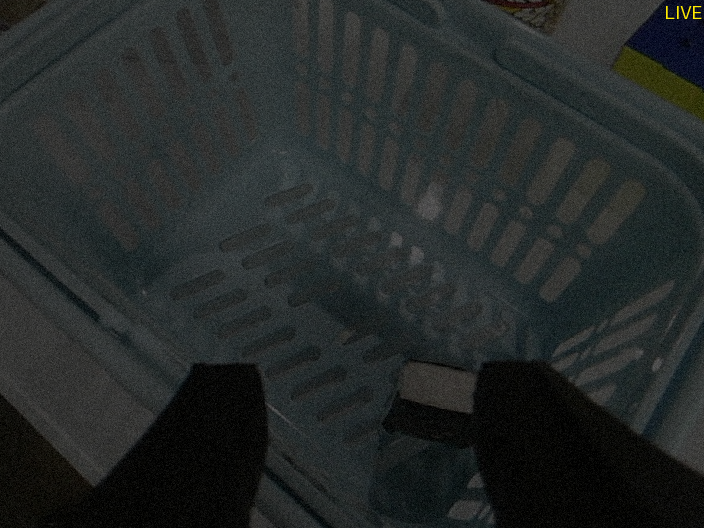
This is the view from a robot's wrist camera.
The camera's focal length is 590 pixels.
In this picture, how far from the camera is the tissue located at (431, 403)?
12.1 inches
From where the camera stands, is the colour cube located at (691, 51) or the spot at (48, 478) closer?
the colour cube located at (691, 51)
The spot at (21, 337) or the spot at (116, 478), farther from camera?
the spot at (21, 337)
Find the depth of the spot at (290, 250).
16.7 inches
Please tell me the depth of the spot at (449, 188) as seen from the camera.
14.7 inches
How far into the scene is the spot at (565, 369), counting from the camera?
12.8 inches
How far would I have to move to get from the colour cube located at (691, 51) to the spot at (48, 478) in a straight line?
47.1 inches
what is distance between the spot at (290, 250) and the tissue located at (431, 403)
6.5 inches
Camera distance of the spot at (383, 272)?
16.5 inches
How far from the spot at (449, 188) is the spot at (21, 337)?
11.8 inches
